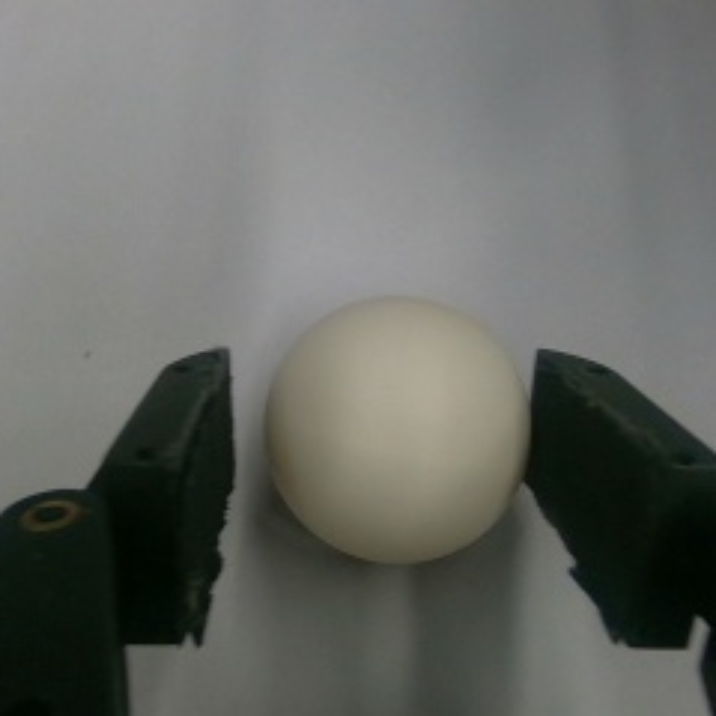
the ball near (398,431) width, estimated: 3.3 centimetres
